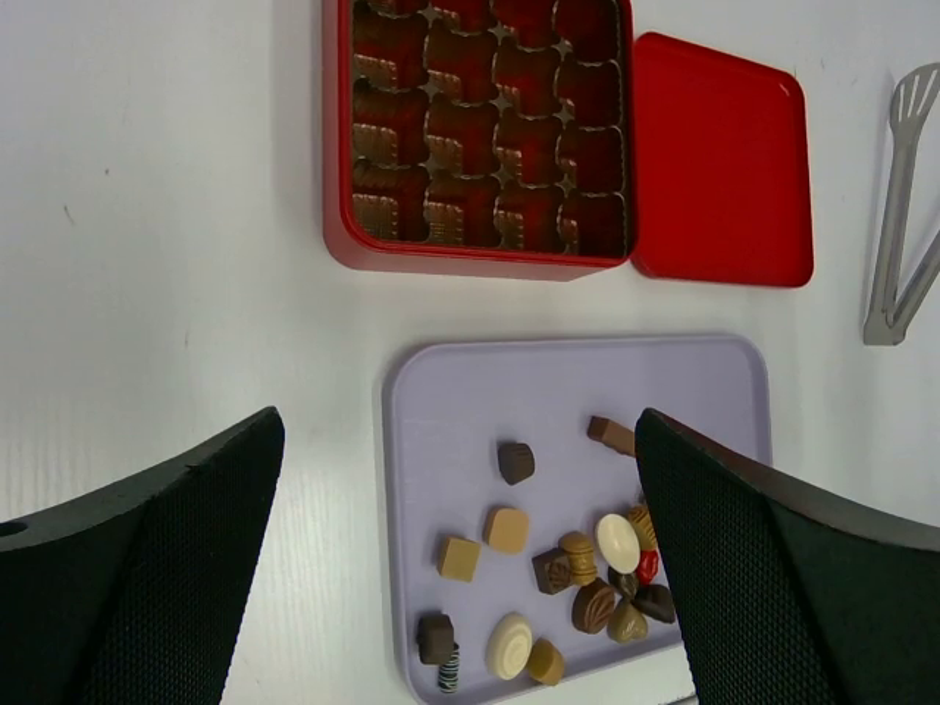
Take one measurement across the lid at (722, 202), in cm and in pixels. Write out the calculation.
Physical size ≈ 18.9 cm
Edge pixels: (721, 283), (724, 54)
Size in the image = sqrt((724 - 721)^2 + (283 - 54)^2) = 229 px
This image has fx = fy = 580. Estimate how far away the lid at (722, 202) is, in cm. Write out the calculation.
Distance from the camera = focal length * physical size / size in the image = 580 * 18.9 / 229 = 47.9 cm
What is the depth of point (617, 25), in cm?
36.4
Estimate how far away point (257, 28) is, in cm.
32.4
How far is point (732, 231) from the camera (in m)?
0.461
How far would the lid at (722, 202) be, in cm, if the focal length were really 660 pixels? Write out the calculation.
Distance from the camera = focal length * physical size / size in the image = 660 * 18.9 / 229 = 54.5 cm
